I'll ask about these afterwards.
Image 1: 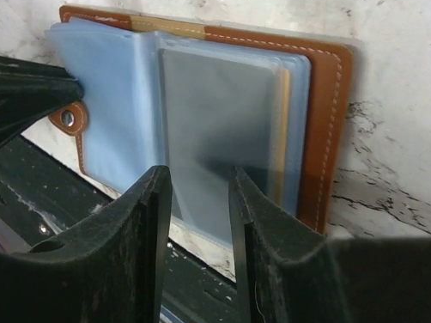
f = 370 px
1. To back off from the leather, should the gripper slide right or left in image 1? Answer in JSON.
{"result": "left"}
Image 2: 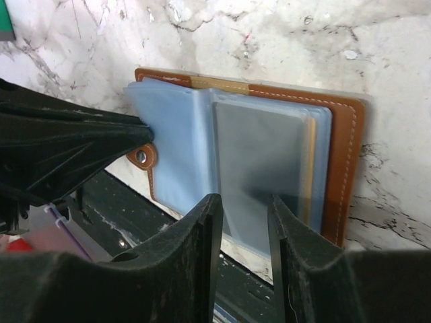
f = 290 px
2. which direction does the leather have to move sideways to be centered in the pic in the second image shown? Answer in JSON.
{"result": "left"}
